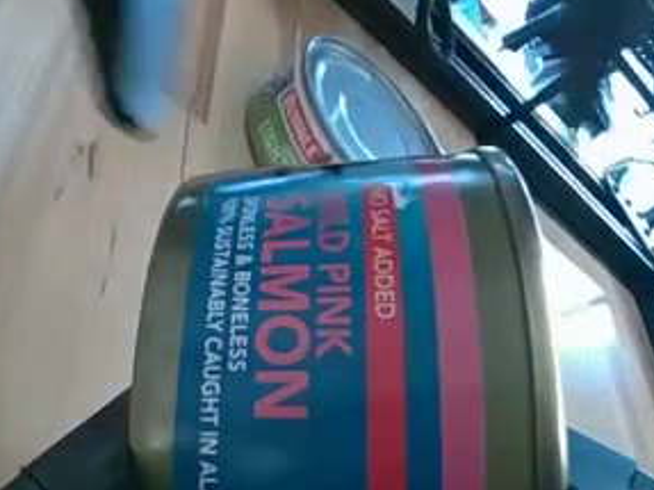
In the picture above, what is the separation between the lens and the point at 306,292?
8.1 centimetres

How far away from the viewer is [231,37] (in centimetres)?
31.6

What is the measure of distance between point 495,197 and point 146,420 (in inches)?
1.84

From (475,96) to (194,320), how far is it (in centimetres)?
42.4

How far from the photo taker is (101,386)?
171 millimetres

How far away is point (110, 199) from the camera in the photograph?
0.680 feet

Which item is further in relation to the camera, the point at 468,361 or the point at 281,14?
the point at 281,14

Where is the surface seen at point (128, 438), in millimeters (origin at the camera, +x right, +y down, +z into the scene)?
(-22, 21, 79)

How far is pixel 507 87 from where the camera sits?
1.773ft

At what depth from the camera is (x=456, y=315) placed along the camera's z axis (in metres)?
0.078

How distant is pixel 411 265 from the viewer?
0.270ft

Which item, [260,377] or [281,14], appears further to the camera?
[281,14]

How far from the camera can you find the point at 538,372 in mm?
76

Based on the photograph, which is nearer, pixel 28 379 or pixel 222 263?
pixel 222 263

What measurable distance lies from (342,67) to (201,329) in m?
0.234

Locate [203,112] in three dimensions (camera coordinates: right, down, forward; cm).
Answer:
(-4.5, -4.8, 26.9)

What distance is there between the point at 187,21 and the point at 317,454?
0.255 metres

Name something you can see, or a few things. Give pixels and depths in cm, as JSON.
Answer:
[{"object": "pink salmon tin", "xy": [358, 420], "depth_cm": 7.3}]
